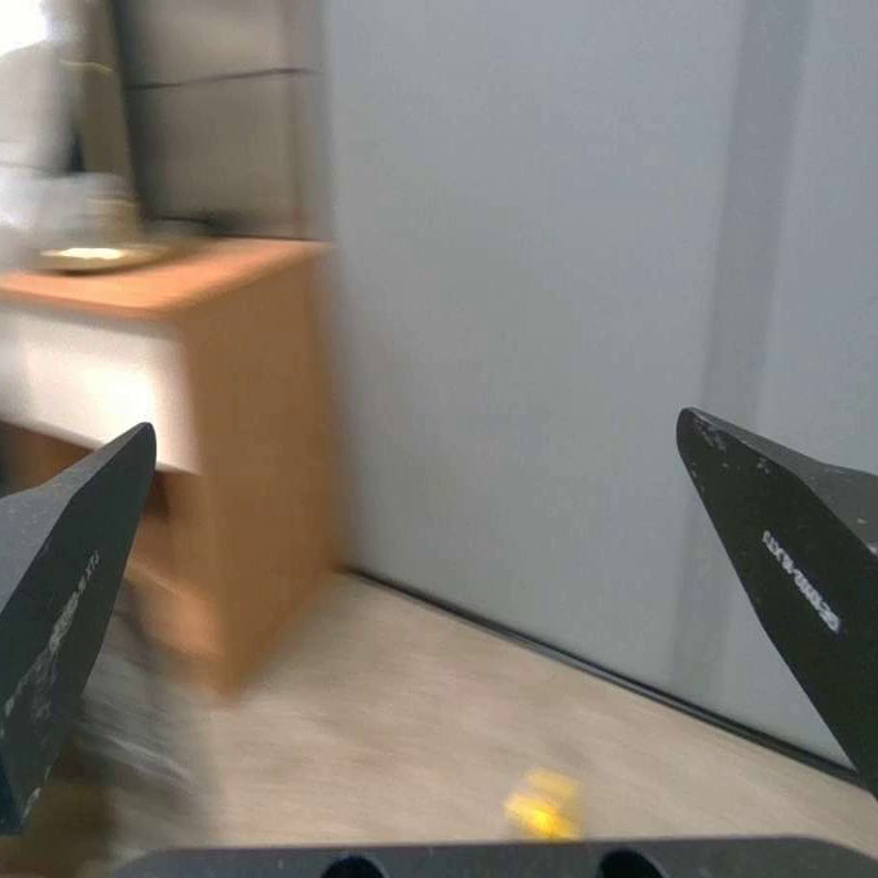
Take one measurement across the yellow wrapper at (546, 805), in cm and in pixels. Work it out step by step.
Real size ≈ 8.8 cm
Edges: (504, 805), (578, 805)
Apparent size = 578 - 504 = 74 px
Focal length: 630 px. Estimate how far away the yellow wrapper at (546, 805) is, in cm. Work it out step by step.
Distance from the camera = focal length * real size / apparent size = 630 * 8.8 / 74 = 74.9 cm
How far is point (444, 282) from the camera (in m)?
0.778
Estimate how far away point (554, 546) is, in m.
0.854
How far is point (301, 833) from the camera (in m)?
0.727
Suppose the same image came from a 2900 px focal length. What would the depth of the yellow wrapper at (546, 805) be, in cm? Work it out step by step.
Distance from the camera = focal length * real size / apparent size = 2900 * 8.8 / 74 = 344.9 cm
